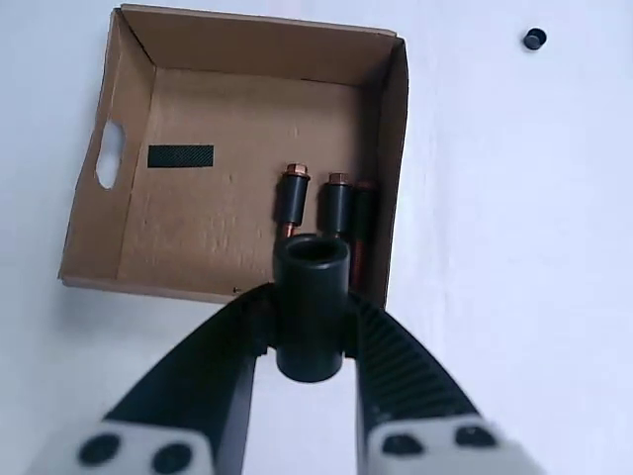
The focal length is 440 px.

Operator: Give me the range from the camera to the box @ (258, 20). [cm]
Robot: Approx. 27.8 cm
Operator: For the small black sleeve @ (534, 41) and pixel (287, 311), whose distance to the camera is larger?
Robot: The small black sleeve @ (534, 41)
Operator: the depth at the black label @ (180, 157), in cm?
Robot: Approx. 32.8 cm
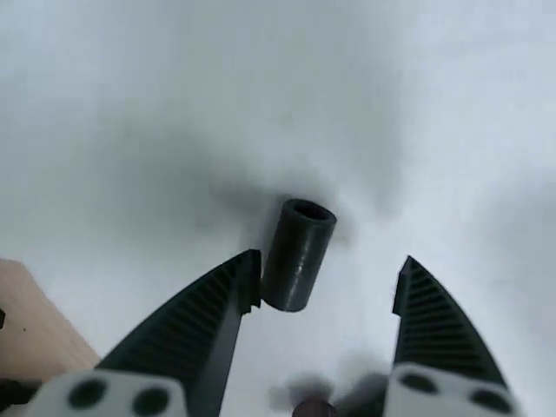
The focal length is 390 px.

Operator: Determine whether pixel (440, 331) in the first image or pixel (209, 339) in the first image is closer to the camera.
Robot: Pixel (209, 339) in the first image
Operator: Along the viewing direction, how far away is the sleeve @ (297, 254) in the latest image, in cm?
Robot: Approx. 11.8 cm
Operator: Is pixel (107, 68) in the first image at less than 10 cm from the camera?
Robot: Nope
